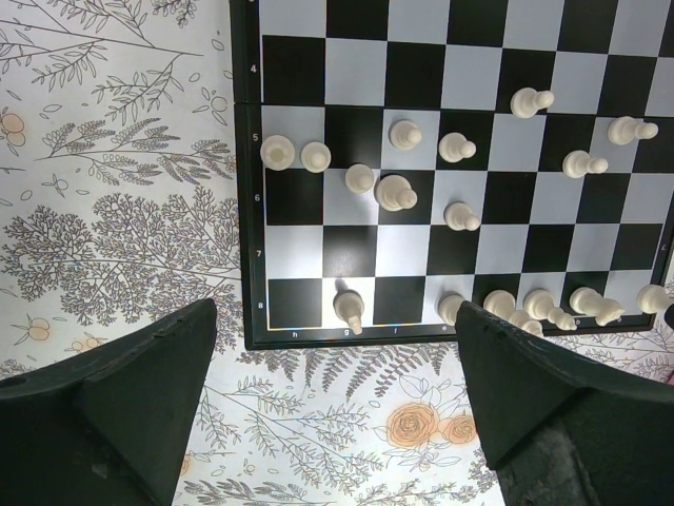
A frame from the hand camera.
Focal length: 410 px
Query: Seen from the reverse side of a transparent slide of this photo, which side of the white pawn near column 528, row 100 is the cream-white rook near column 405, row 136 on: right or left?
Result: right
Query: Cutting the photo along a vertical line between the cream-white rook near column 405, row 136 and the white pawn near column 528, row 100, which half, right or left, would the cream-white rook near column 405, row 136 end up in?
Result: left
